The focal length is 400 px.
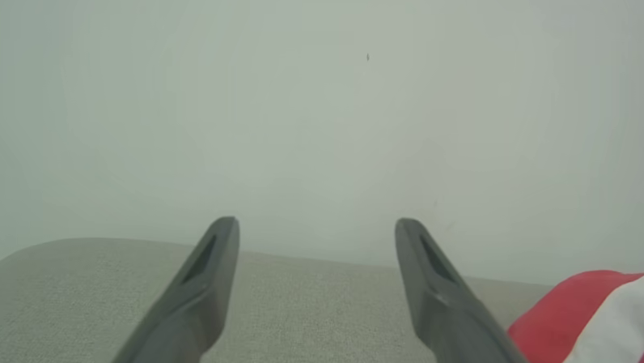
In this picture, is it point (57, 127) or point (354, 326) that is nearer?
point (354, 326)

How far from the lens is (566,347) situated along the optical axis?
265mm

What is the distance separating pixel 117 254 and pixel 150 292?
0.360 feet

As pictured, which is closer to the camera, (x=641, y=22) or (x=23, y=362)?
(x=23, y=362)

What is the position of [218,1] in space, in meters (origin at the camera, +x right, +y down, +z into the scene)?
(-0.146, -0.253, 0.566)

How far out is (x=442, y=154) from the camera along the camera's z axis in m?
0.635

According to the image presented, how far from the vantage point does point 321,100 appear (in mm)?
606

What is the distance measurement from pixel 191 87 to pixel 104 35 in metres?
0.141

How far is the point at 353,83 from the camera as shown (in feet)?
1.976

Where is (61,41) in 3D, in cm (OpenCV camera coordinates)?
(-38.2, -20.5, 56.3)

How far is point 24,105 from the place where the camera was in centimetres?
58.1

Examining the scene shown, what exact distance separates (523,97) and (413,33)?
195 millimetres

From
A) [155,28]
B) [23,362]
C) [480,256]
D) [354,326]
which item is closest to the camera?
[23,362]

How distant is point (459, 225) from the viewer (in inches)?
26.21

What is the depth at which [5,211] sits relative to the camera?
61.9 cm

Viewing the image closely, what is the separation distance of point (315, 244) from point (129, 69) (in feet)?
1.302

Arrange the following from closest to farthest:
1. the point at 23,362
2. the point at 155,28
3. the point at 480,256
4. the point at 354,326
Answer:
the point at 23,362 < the point at 354,326 < the point at 155,28 < the point at 480,256

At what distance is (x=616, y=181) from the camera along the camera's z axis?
0.658 m

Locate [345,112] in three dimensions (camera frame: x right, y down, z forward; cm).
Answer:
(3.5, -10.4, 61.2)

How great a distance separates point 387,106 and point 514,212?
0.926 feet

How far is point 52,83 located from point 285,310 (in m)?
0.506

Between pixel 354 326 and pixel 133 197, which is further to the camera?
pixel 133 197

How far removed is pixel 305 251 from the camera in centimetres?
66.3
